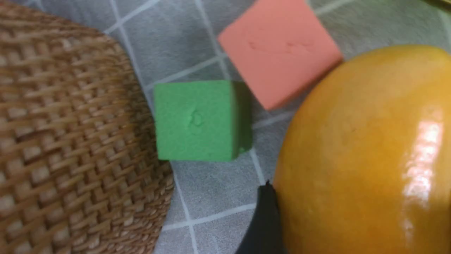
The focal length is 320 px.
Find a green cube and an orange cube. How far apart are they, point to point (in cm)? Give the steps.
Green cube: pixel (197, 119), depth ≈ 13.5 cm
Orange cube: pixel (278, 53), depth ≈ 11.5 cm
Offset across the image ≈ 3.9 cm
Depth offset = 13.5 - 11.5 = 2.0 cm
Distance = √(offset across the image² + depth offset²) = √(3.9² + 2.0²) = 4.4 cm
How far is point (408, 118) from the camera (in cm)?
8.7
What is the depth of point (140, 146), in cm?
16.4
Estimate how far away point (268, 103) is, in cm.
12.0
